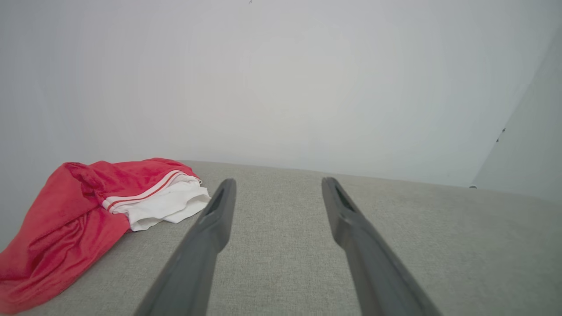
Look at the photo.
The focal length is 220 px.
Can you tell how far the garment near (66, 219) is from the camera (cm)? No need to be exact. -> The depth of the garment near (66, 219) is 23cm.
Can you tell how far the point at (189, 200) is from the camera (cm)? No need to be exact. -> The depth of the point at (189, 200) is 33cm.
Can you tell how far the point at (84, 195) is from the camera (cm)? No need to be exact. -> The depth of the point at (84, 195) is 26cm.
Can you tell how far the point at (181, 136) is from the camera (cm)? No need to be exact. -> The depth of the point at (181, 136) is 59cm.
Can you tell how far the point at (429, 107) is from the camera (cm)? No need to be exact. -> The depth of the point at (429, 107) is 59cm.
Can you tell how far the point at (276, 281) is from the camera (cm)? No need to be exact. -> The depth of the point at (276, 281) is 24cm.
